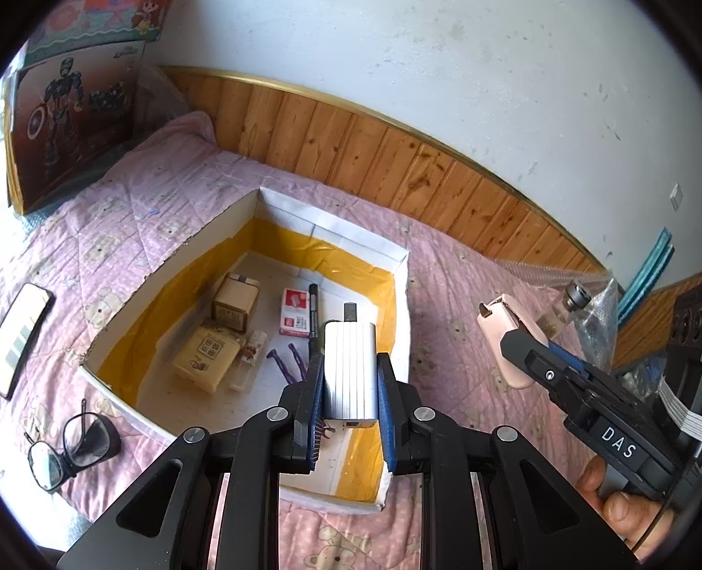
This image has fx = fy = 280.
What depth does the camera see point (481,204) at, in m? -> About 0.671 metres.
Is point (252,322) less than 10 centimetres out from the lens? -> No.
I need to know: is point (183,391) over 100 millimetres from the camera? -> Yes.
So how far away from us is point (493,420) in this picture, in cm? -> About 35.2 centimetres.
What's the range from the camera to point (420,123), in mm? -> About 572 millimetres.
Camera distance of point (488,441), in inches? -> About 2.6 inches.
